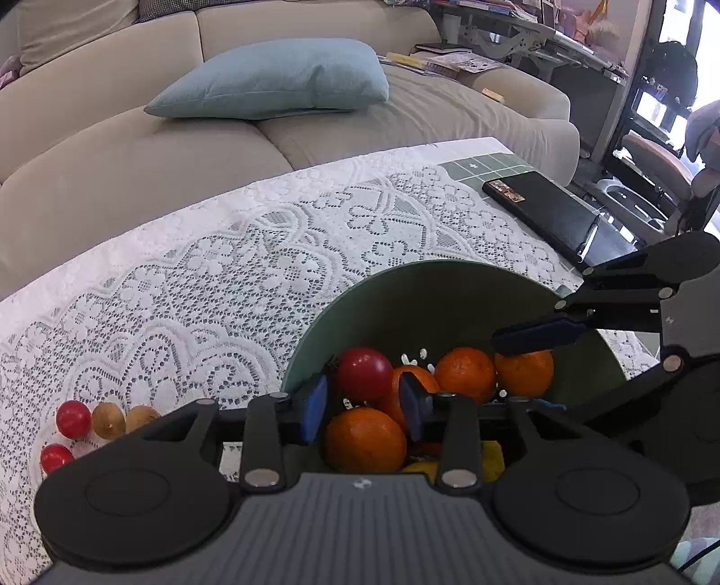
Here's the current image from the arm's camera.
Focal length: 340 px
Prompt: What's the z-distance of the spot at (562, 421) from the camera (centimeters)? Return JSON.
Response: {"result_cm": 7.7}

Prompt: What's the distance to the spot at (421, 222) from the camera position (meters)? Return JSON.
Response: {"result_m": 0.363}

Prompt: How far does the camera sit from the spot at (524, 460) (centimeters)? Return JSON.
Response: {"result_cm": 6.1}

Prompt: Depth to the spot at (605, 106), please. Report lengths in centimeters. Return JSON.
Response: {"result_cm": 135.1}

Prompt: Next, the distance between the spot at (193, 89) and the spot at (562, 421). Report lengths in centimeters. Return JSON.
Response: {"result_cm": 66.4}

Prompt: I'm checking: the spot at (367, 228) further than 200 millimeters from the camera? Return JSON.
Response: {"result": true}

